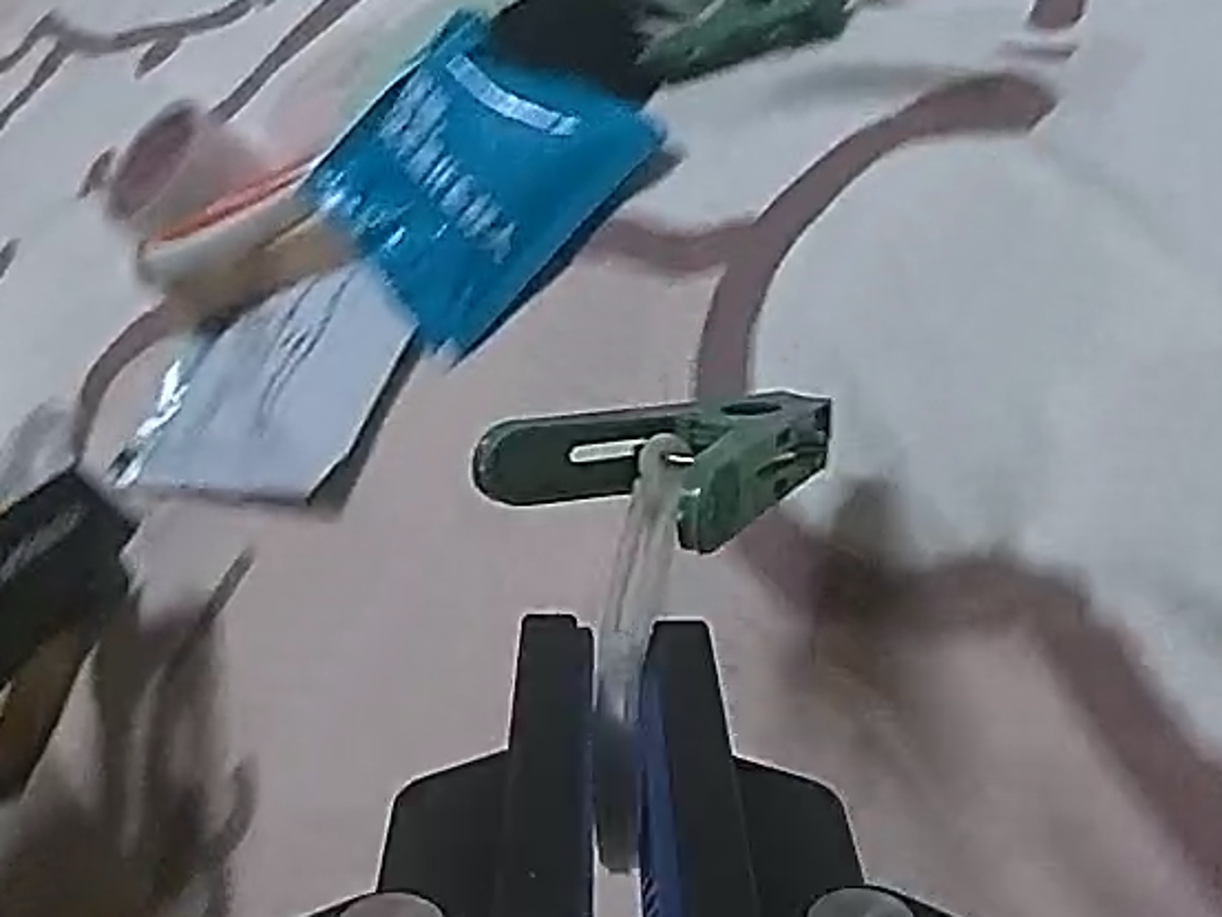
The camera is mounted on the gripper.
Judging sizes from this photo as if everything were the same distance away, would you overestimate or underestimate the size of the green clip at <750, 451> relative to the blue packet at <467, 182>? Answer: overestimate
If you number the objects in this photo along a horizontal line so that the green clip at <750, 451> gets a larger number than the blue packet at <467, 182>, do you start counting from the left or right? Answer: left
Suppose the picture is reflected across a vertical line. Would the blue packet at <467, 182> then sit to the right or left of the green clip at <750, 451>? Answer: right
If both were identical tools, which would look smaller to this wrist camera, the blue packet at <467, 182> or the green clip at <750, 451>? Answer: the blue packet
